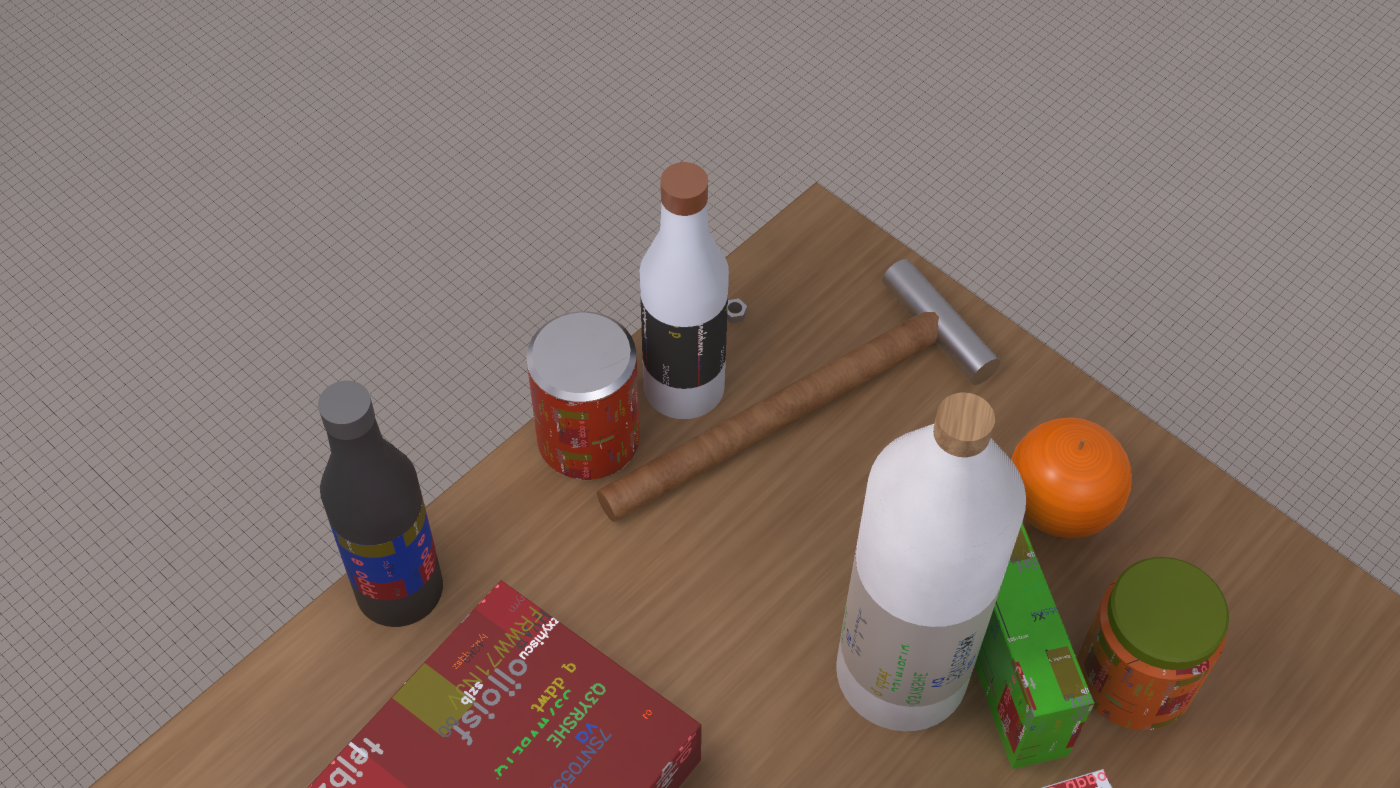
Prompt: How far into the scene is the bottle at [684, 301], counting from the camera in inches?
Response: approximately 45.1 inches

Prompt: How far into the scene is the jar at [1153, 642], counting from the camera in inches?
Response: approximately 41.4 inches

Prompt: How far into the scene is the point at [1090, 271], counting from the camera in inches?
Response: approximately 90.8 inches

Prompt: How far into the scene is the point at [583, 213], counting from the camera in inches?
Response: approximately 92.7 inches

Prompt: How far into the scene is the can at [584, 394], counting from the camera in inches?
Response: approximately 45.0 inches

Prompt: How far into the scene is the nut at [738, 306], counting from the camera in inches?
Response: approximately 51.7 inches

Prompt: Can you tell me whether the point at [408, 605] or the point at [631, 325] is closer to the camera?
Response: the point at [408, 605]

